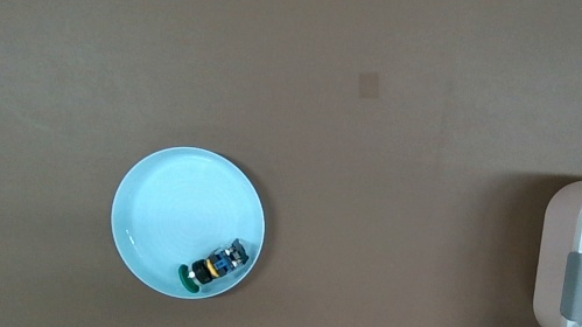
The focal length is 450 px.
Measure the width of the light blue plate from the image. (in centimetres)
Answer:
18.5 centimeters
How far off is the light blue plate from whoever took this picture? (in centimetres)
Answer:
55.7 centimeters
